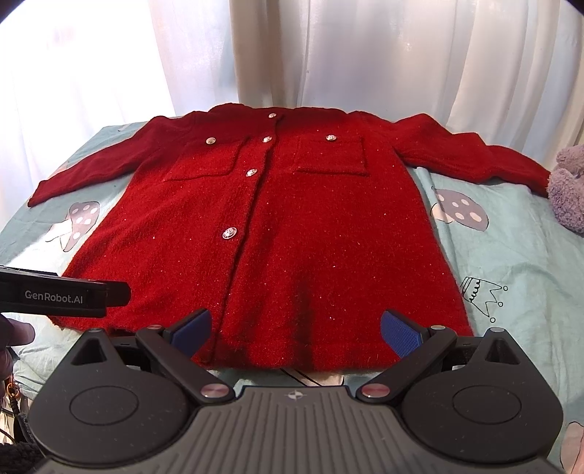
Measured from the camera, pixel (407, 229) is 25.9 cm away.
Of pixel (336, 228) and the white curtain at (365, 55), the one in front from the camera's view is pixel (336, 228).
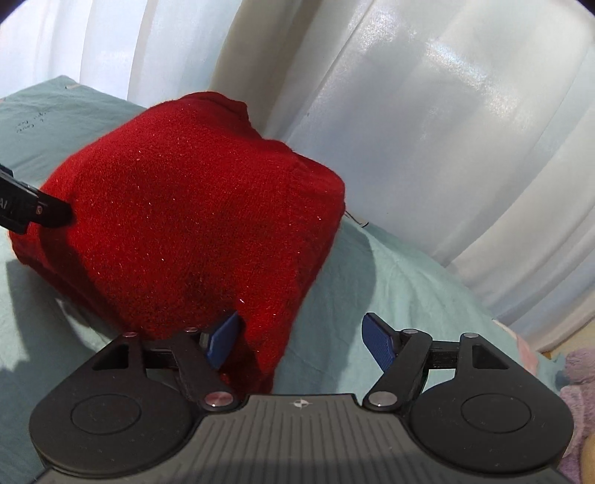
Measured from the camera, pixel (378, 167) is 38.5 cm away.
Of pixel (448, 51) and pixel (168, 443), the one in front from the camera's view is pixel (168, 443).
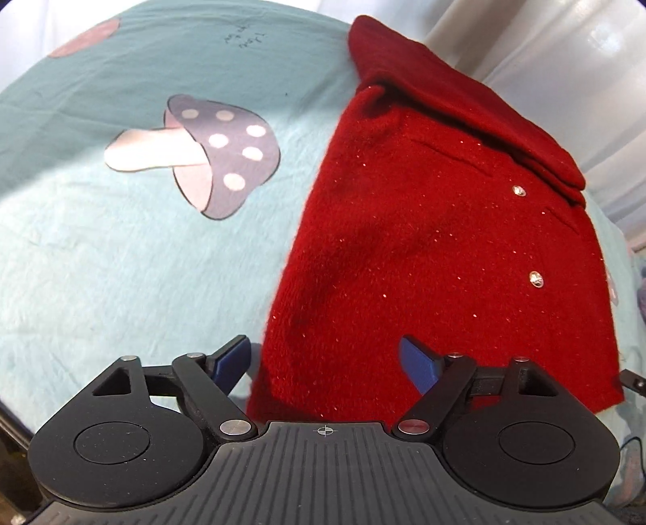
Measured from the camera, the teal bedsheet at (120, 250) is 16.9 cm away.
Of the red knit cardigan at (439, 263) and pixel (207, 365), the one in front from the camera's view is pixel (207, 365).
